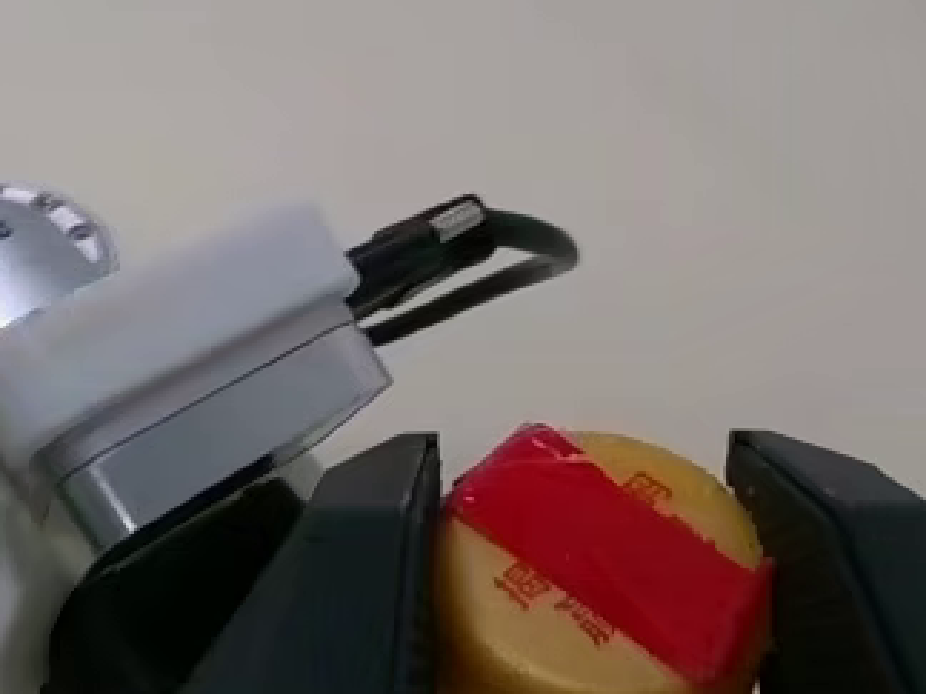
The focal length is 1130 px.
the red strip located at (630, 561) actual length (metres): 0.025
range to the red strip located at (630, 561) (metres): 0.085
